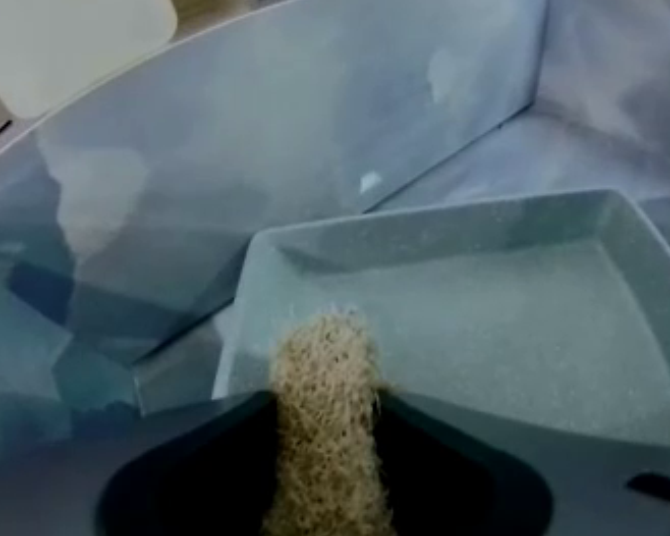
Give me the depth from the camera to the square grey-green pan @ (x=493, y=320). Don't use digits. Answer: fourteen centimetres
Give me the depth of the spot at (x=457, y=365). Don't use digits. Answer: thirteen centimetres
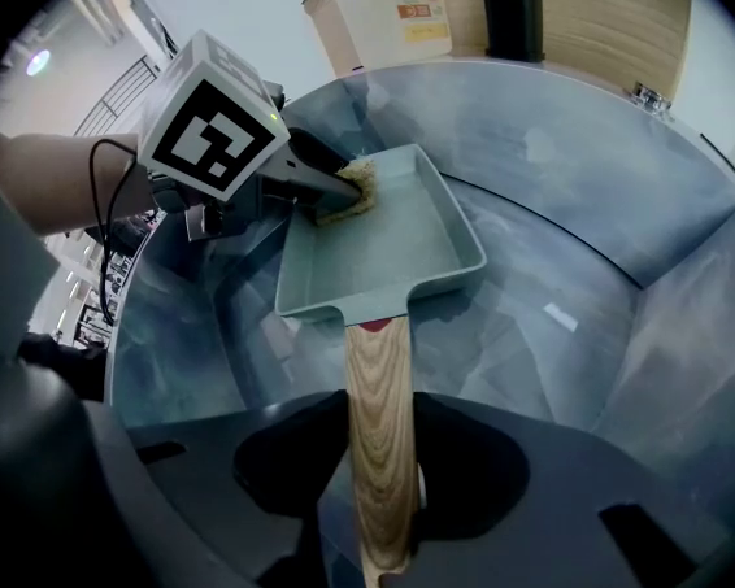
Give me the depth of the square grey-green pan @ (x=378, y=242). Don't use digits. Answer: twenty centimetres
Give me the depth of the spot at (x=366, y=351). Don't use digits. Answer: eleven centimetres
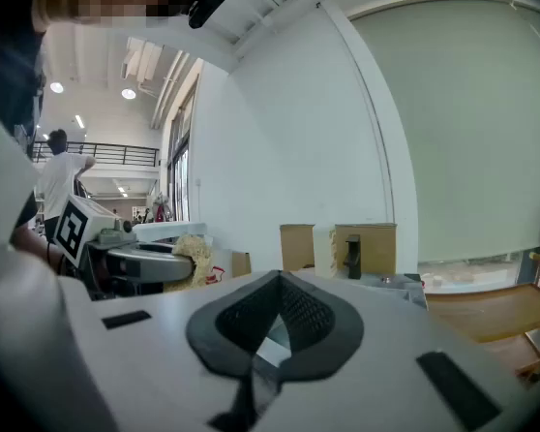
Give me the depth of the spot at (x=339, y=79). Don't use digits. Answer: fifty-five centimetres
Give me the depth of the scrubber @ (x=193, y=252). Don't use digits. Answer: sixteen centimetres
